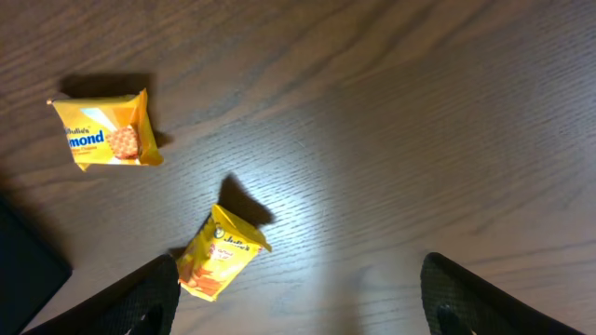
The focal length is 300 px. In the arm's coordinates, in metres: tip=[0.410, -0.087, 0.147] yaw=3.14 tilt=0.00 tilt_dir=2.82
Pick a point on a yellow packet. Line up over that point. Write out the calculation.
Yellow packet: pixel (108, 130)
Going straight down, the gripper lands at: (295, 126)
Offset right in the picture ≈ -0.135 m
Offset up in the picture ≈ 0.005 m
Picture right, in the arm's axes = (cos(yaw), sin(yaw)) = (cos(3.14), sin(3.14)) = (-1.000, 0.002)
Picture up, in the arm's axes = (-sin(yaw), cos(yaw)) = (-0.002, -1.000)
Move = offset right × picture right + offset up × picture up = -0.135 × (-1.000, 0.002) + 0.005 × (-0.002, -1.000) = (0.135, -0.005) m
Goal = tip + move = (0.410, -0.087) + (0.135, -0.005) = (0.545, -0.092) m
Distance to move = √(0.135² + (-0.005)²) = 0.135 m
Already lined up (within 0.02 m)? 0.135 ≥ 0.02, so no
